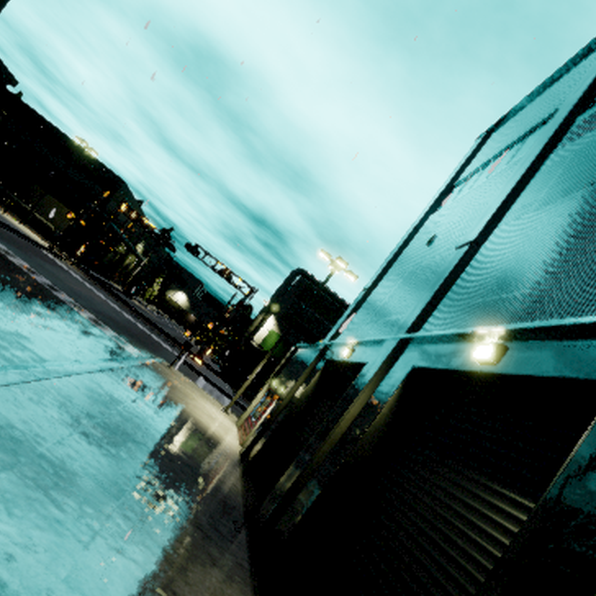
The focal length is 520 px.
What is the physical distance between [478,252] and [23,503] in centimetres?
912

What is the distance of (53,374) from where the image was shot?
33.9ft

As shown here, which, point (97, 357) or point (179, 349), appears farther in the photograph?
point (179, 349)

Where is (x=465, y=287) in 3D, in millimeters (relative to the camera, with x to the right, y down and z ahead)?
(3103, -177, 10041)

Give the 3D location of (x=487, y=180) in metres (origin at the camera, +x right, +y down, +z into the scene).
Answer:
(5.22, -3.23, 15.11)

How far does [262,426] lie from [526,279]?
11970 millimetres

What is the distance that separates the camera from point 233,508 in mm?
11045

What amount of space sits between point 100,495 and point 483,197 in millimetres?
11616

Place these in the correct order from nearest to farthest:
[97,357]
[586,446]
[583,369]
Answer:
[586,446] < [583,369] < [97,357]

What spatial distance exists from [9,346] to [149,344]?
2412 centimetres

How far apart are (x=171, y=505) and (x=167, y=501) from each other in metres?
0.08

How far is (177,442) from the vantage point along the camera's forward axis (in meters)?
12.9

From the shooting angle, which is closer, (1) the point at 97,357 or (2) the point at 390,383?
(2) the point at 390,383

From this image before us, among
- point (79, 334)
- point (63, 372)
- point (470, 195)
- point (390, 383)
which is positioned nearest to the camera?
point (390, 383)

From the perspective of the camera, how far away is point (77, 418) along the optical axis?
902cm

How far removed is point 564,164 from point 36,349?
1215 centimetres

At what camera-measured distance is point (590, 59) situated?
14476 millimetres

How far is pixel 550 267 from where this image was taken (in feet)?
24.3

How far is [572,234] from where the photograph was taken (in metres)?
7.58

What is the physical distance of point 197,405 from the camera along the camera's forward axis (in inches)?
862

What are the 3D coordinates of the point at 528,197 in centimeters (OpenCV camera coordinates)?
(446, -195, 1064)

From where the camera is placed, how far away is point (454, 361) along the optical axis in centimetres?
802
